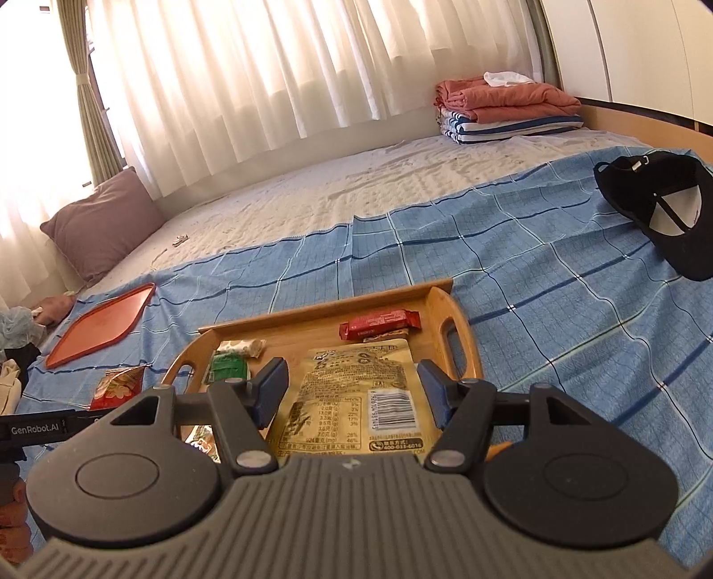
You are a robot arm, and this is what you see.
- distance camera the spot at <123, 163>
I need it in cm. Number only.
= 144.0
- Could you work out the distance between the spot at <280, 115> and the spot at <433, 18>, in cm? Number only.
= 87.4
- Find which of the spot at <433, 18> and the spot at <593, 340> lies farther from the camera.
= spot at <433, 18>
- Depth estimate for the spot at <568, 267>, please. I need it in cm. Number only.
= 37.7
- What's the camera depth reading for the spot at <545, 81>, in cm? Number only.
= 121.2
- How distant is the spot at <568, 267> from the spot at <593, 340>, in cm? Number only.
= 14.3
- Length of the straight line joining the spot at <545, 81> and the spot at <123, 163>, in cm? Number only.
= 225.4
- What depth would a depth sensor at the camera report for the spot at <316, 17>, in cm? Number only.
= 111.0
